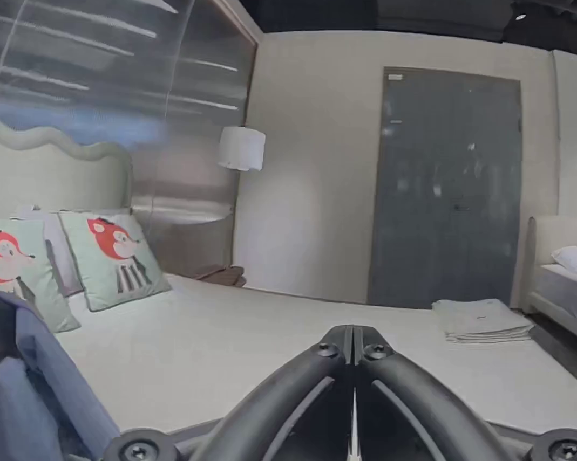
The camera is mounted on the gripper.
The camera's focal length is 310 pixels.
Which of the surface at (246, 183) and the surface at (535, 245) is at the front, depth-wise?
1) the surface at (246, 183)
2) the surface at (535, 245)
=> 2
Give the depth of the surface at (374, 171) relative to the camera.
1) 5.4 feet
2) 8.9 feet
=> 2
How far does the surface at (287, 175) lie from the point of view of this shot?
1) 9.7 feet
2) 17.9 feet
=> 1
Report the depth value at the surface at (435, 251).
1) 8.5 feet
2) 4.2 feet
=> 1
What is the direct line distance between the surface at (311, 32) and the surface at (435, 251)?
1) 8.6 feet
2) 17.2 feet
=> 1
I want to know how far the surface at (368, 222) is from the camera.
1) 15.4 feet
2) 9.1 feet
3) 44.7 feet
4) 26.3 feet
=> 2
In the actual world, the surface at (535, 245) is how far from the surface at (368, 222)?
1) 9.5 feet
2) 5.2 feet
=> 2
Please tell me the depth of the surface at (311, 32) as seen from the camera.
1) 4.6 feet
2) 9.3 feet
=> 2
